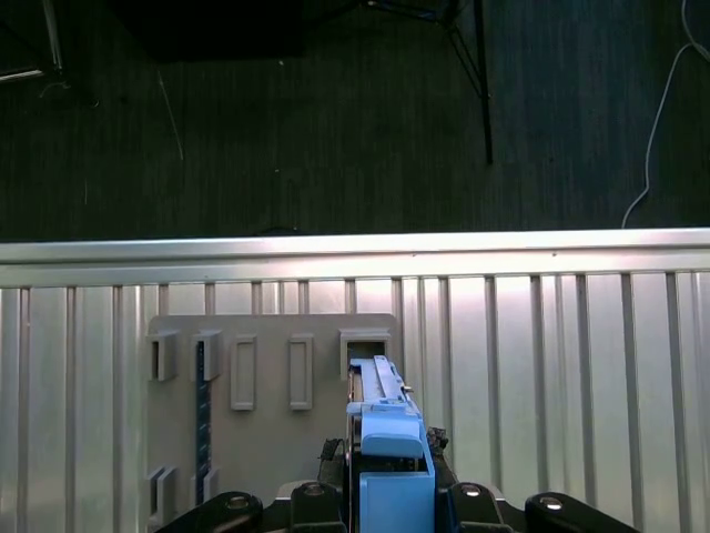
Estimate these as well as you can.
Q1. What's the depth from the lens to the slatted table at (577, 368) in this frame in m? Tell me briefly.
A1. Maybe 0.371 m.

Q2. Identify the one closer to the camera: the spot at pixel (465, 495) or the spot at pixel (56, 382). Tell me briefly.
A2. It's the spot at pixel (465, 495).

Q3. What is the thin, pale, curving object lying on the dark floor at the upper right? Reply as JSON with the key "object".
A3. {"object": "cable"}

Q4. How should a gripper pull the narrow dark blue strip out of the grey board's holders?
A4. Grip its edges gently and lift straight out.

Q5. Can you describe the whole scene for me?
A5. A blue and black gripper reaches in from the bottom over a silvery, grooved metal surface. A flat grey board with raised rectangular slots rests on that surface, and one of its slots holds a dark blue strip. Beyond the metal edge is a dark floor with a pale cable and some dark thin legs or supports.

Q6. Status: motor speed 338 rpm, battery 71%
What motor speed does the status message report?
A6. The reported motor speed is 338 rpm.

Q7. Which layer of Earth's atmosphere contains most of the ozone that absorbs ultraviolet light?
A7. Most of that ozone is in the stratosphere.

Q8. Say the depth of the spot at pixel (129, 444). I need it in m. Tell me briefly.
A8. The depth is 0.362 m.

